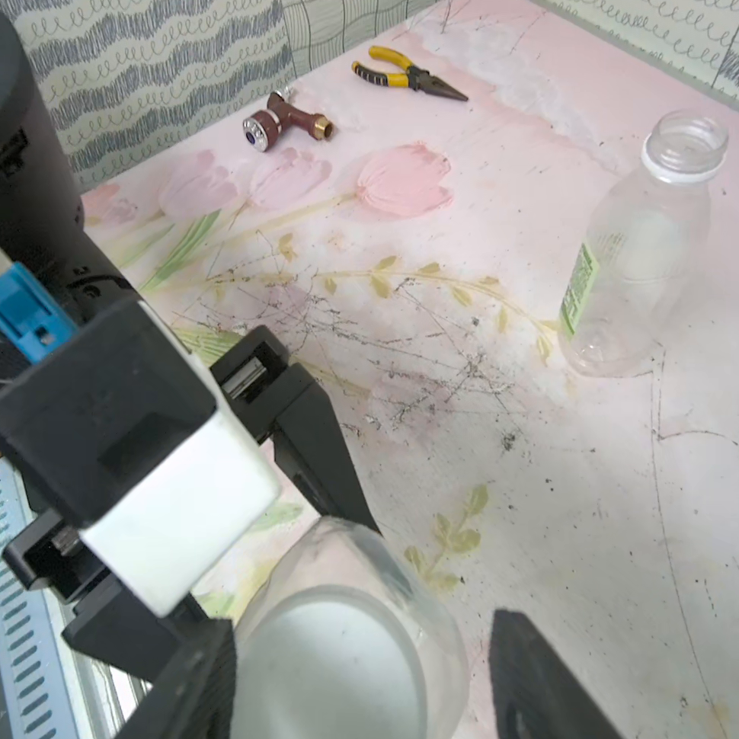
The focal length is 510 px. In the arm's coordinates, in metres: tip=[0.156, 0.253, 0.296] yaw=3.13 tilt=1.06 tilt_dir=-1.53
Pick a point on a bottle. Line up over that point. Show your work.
Bottle: at (651, 215)
Spot straight below the gripper: (362, 643)
Gap right in the picture ≈ 0.158 m
Gap up in the picture ≈ 0.218 m
Picture right, in the arm's axes = (cos(yaw), sin(yaw)) = (cos(3.13), sin(3.13)) = (-1.000, 0.012)
Picture up, in the arm's axes = (-sin(yaw), cos(yaw)) = (-0.012, -1.000)
Move = gap right · picture right + gap up · picture up = 0.158 · (-1.000, 0.012) + 0.218 · (-0.012, -1.000) = (-0.161, -0.216) m
Goal = tip + move = (0.156, 0.253) + (-0.161, -0.216) = (-0.005, 0.037) m
Length of the move = √((-0.161)² + (-0.216)²) = 0.269 m
Lined up to begin with (within 0.02 m)? 0.269 ≥ 0.02, so no
